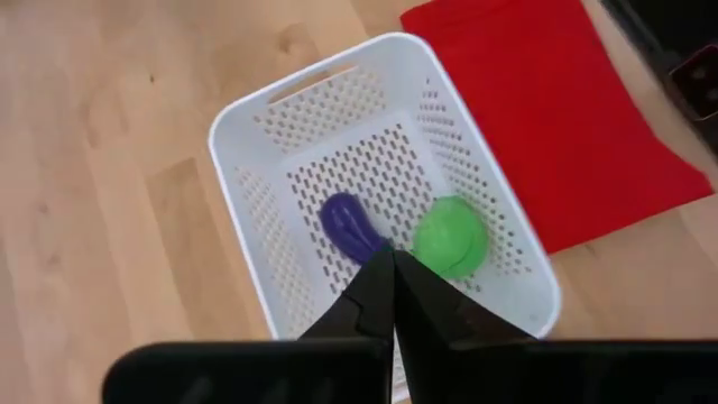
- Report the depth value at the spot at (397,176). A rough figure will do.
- 29 cm.
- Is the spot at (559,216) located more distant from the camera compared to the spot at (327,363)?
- Yep.
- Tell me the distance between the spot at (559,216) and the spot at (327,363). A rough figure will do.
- 26 cm.
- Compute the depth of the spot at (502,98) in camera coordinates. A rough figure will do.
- 28 cm.
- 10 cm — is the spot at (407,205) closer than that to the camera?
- Nope.
